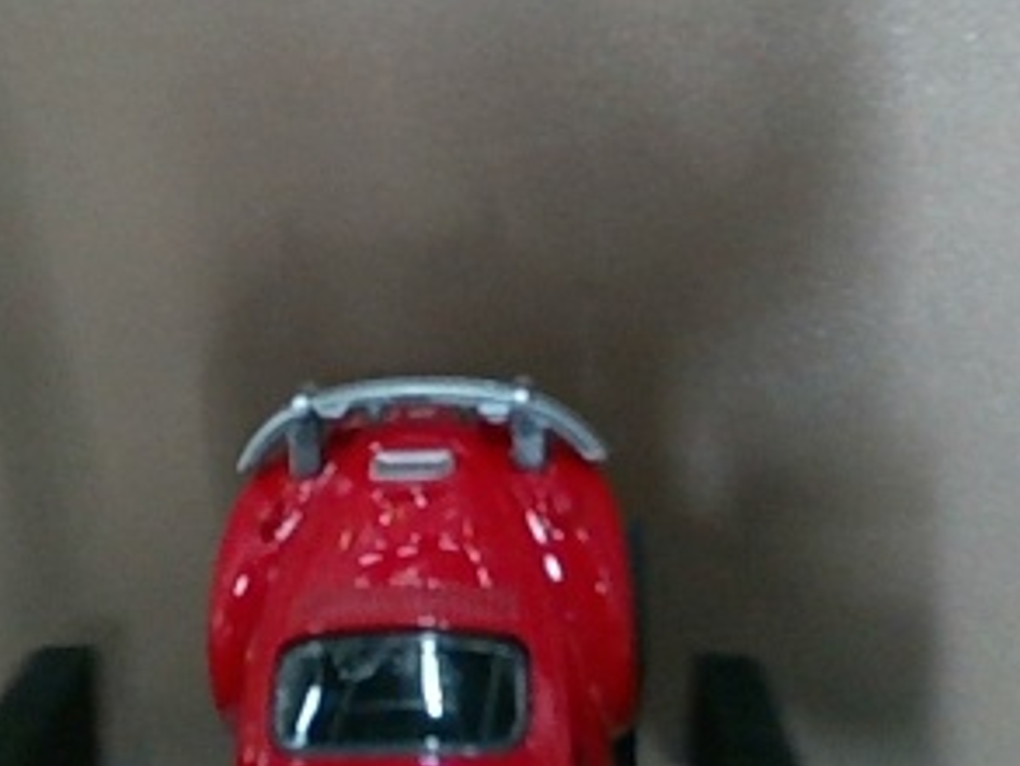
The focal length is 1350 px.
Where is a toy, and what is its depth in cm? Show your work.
Location: (422, 604)
Endpoints: (228, 719), (632, 715)
Size in the image = √((632 − 228)² + (719 − 715)²) = 404 px
True size ≈ 4.0 cm
Distance = focal length × true size / size in the image = 1350 × 4.0 / 404 = 13.4 cm
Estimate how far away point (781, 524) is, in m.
0.15
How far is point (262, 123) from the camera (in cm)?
15.1
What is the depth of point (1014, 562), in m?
0.15
